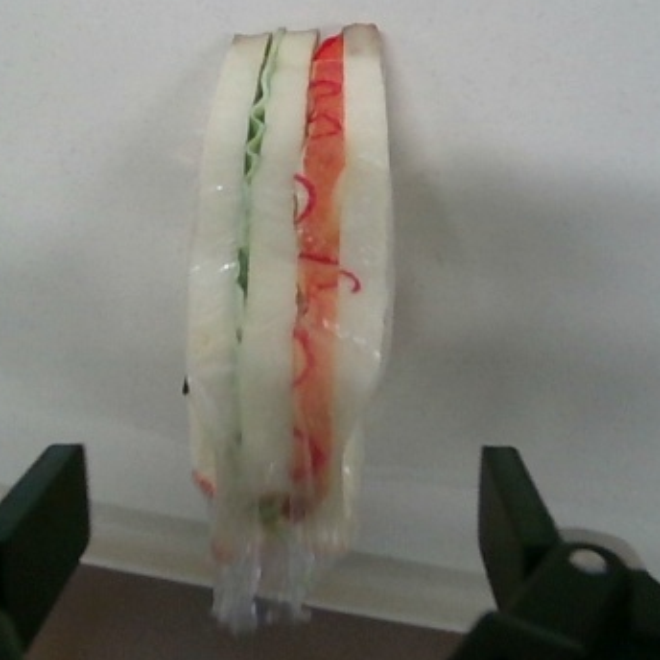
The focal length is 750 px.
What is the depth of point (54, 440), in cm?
27.3
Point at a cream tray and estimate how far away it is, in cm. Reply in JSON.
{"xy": [647, 139], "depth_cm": 23.8}
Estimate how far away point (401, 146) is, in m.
0.241
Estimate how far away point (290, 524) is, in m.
0.174
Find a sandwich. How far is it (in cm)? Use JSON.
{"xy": [294, 311], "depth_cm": 17.3}
